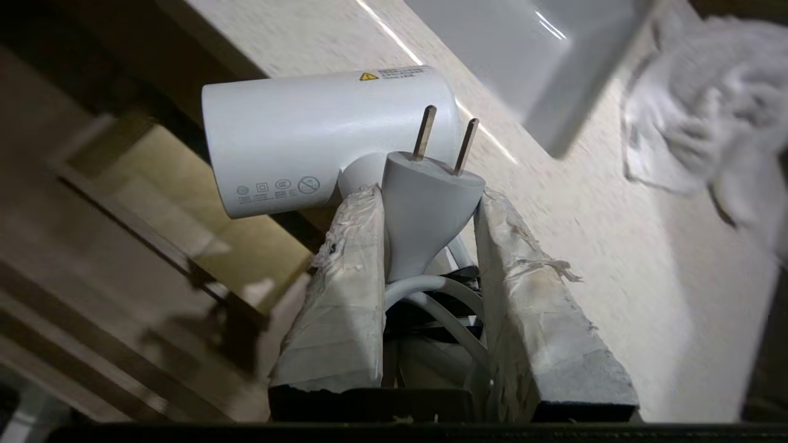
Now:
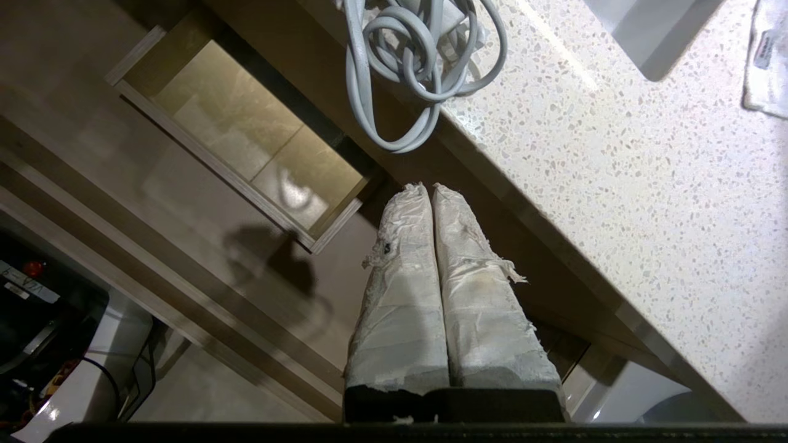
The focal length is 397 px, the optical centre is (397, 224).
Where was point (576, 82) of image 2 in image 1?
[497, 160]
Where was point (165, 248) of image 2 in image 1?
[96, 336]
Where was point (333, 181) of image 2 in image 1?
[280, 257]
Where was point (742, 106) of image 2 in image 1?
[626, 177]
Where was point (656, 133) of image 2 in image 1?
[565, 201]
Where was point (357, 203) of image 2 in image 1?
[305, 277]
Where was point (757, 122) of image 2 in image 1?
[639, 190]
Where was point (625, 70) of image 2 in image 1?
[534, 151]
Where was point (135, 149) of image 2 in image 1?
[69, 231]
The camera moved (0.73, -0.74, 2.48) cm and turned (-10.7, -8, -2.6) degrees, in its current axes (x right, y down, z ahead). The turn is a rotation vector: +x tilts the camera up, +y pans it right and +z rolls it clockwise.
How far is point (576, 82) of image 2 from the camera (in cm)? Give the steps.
In image 1: (497, 160)
Lens distortion: small
Corrected for the turn = (497, 160) rotated by (10.7, 8, 2.6) degrees = (570, 82)
Shift in x = 570 - 576 = -6 px, too small to triangulate
Estimated depth ≈ 21.2 cm
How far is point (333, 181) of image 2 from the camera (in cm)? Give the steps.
In image 1: (280, 257)
Lens distortion: small
Corrected for the turn = (280, 257) rotated by (10.7, 8, 2.6) degrees = (338, 179)
Shift in x = 338 - 333 = 5 px, too small to triangulate
Estimated depth ≈ 72.1 cm
